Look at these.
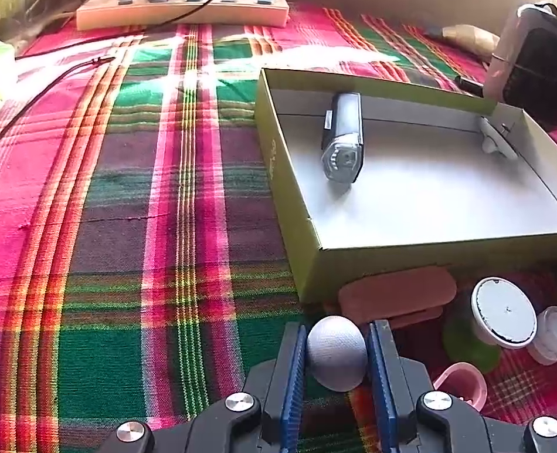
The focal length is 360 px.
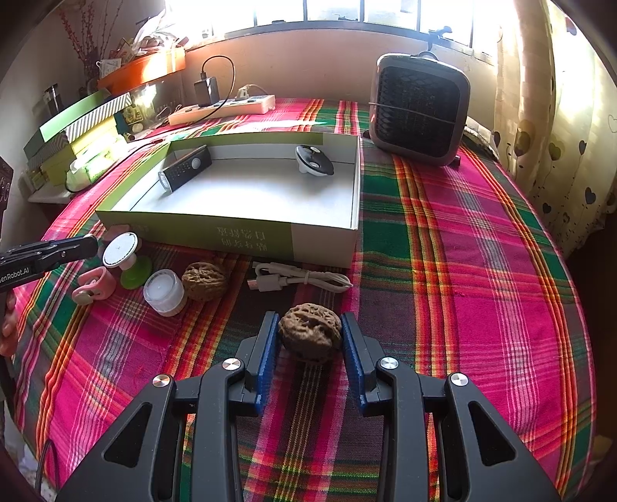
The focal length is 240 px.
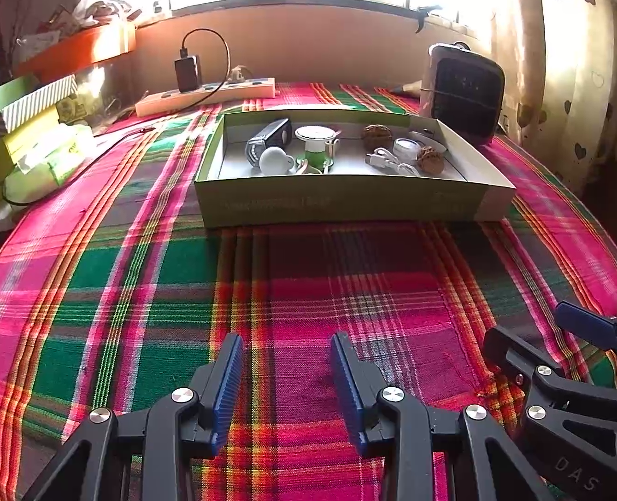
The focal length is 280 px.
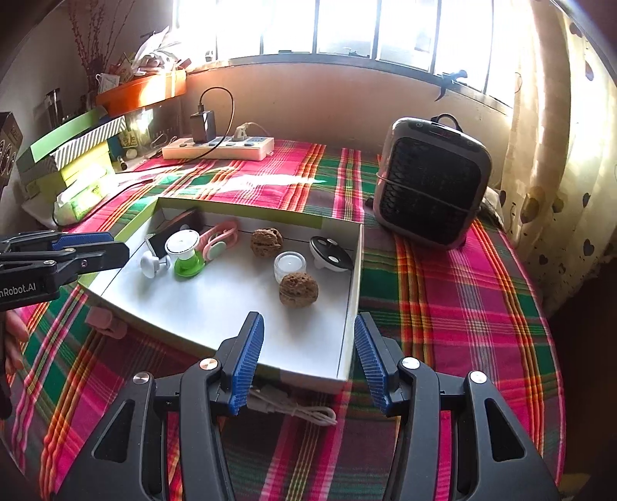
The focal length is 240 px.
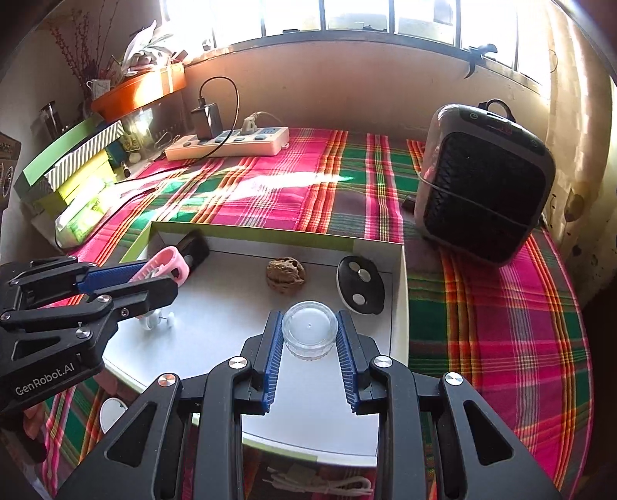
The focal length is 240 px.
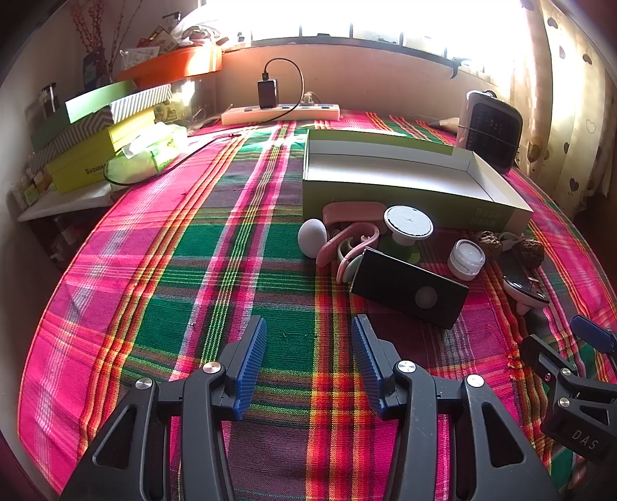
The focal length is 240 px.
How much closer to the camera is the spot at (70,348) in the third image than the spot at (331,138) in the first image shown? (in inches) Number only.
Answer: 3.2
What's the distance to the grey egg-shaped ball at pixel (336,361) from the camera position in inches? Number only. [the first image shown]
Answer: 4.2
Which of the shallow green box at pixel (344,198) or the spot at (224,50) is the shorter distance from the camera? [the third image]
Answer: shallow green box at pixel (344,198)
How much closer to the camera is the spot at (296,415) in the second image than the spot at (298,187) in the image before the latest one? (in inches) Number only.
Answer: 7.2
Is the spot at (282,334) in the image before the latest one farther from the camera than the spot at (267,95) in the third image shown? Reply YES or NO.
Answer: NO
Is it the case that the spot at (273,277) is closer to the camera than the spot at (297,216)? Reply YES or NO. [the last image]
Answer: YES
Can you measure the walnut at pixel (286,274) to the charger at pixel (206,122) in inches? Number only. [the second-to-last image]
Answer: 14.2
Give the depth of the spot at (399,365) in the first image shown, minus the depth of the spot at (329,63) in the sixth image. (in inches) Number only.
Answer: -15.3
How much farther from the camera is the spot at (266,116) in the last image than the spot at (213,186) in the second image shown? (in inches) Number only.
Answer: 7.9
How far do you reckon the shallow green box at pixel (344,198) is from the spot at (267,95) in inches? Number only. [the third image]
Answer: 13.9
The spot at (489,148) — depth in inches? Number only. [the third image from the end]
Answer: 16.0
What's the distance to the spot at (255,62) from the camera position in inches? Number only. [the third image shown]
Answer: 21.3
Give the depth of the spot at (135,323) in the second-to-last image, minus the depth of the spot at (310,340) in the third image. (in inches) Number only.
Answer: 1.5
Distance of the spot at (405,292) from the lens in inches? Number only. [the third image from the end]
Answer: 8.1
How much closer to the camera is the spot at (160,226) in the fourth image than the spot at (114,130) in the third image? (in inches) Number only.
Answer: 4.2
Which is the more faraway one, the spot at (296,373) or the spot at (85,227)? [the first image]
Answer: spot at (85,227)
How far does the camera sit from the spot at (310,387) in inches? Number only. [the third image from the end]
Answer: 5.2
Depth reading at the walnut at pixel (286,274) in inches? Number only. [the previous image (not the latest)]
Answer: 6.5
